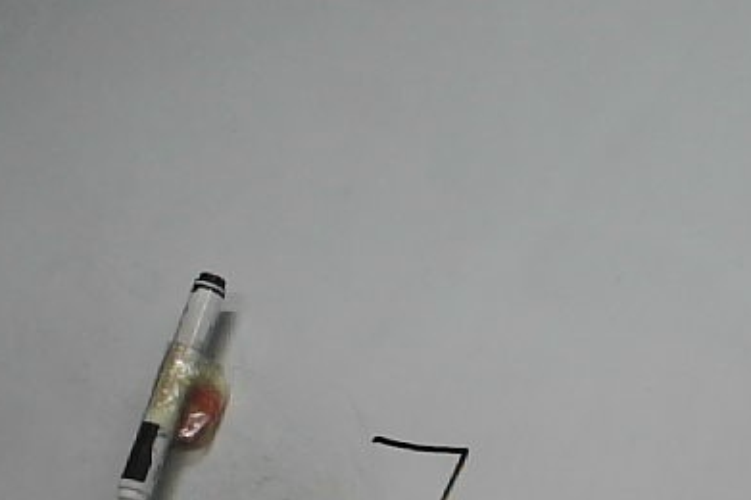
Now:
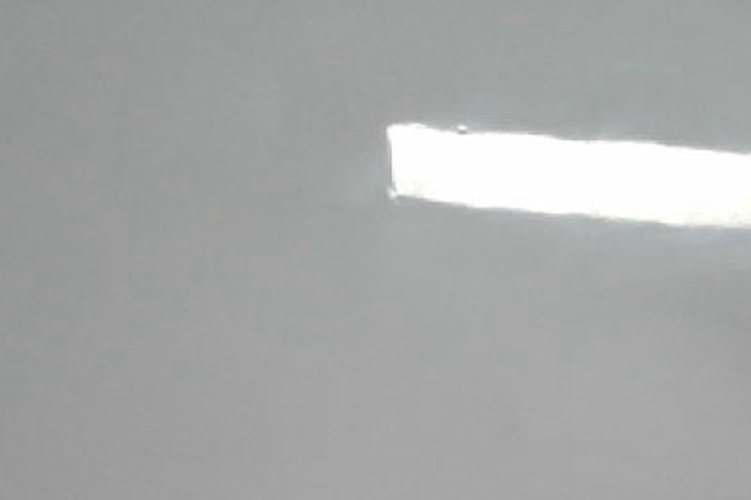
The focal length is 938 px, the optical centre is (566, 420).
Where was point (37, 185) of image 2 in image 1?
[600, 480]
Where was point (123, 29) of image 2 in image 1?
[663, 350]
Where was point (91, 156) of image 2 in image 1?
[639, 456]
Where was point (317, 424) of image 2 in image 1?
out of view
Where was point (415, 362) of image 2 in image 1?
out of view
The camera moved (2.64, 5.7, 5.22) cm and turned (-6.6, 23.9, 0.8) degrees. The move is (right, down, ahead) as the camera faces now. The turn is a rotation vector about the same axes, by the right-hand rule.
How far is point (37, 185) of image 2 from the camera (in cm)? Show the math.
In image 1: (600, 480)
Lens distortion: small
With the camera's turn undone = (600, 480) rotated by (6.6, -23.9, -0.8) degrees = (190, 373)
Disparity in y = 373 - 185 = 188 px
Pixels from centre = 373 - 420 = -47 px
Depth = (focal length * move down - pixels from centre * move ahead) / disparity = (938 * 5.7 - (-47) * 5.22) / 188 = (5346.6 - (-245.34)) / 188 = 5591.94 / 188 = 29.7 cm
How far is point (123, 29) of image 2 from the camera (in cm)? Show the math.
In image 1: (663, 350)
Lens distortion: small
With the camera's turn undone = (663, 350) rotated by (6.6, -23.9, -0.8) degrees = (257, 234)
Disparity in y = 234 - 29 = 205 px
Pixels from centre = 234 - 420 = -186 px
Depth = (focal length * move down - pixels from centre * move ahead) / disparity = (938 * 5.7 - (-186) * 5.22) / 205 = (5346.6 - (-970.92)) / 205 = 6317.52 / 205 = 30.8 cm
